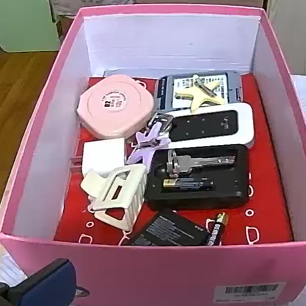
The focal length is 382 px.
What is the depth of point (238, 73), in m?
0.458
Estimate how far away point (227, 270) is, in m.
0.233
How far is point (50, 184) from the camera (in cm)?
30.7
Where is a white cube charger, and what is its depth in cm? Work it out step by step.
Pixel: (102, 160)
Edge pixels: (82, 158), (126, 155)
Size in the image = √((126 − 82)² + (158 − 155)²) = 44 px
True size ≈ 4.3 cm
Depth = focal length × true size ÷ size in the image = 382 × 4.3 ÷ 44 = 37.3 cm
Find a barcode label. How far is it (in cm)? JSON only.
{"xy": [252, 292], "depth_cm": 26.7}
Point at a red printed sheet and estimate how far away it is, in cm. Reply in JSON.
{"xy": [270, 211], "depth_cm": 32.0}
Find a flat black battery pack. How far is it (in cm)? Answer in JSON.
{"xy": [170, 235], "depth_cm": 30.5}
